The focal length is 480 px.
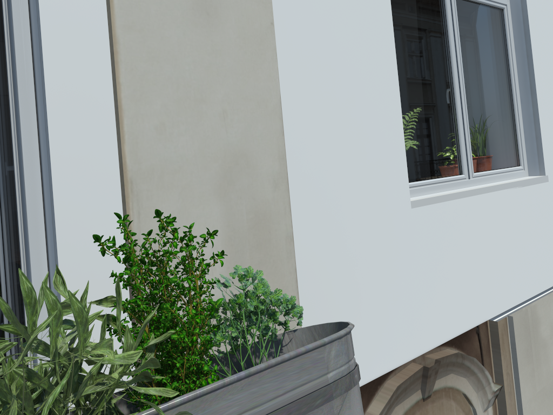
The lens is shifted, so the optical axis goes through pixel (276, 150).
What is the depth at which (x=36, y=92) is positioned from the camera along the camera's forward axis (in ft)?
4.96

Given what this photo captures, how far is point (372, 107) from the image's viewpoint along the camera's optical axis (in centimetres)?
232

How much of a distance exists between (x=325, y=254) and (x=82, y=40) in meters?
1.27

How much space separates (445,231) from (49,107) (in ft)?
6.80

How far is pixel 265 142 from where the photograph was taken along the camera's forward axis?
5.88ft

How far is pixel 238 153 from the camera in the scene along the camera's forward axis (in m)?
1.71

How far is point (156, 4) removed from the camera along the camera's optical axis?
1.57m

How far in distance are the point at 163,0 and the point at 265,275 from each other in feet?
3.37

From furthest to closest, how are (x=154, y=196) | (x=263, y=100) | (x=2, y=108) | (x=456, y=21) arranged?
(x=2, y=108), (x=456, y=21), (x=263, y=100), (x=154, y=196)

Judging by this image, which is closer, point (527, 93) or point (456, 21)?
point (456, 21)

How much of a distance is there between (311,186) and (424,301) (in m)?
0.96

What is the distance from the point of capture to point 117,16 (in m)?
1.48

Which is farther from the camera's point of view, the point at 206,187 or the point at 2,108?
the point at 2,108

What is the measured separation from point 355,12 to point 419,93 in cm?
75

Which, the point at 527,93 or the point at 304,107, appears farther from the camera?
the point at 527,93

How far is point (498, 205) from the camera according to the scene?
9.74 feet

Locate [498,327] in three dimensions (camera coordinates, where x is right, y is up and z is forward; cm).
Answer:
(128, -102, 274)

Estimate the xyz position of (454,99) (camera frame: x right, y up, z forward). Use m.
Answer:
(1.12, 0.32, 3.01)

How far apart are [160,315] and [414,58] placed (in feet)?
8.30

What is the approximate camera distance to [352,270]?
214cm

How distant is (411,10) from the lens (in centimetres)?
281

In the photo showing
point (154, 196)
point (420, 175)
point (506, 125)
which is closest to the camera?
point (154, 196)

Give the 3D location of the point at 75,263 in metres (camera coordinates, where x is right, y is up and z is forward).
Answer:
(-0.60, -0.34, 1.43)
